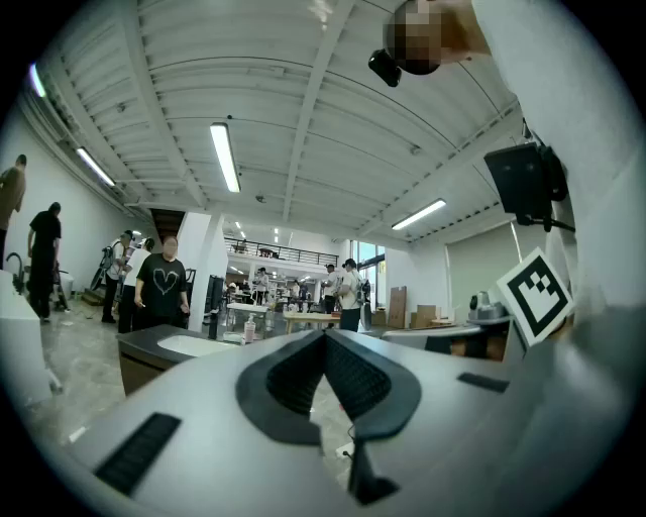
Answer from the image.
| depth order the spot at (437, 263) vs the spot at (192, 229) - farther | spot at (437, 263) |
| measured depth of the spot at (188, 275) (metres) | 2.44 |
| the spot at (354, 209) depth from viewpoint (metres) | 2.77 |
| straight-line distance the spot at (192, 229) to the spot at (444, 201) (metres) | 4.60 |
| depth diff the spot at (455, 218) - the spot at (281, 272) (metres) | -1.27 |
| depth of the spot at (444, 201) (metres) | 1.75 |
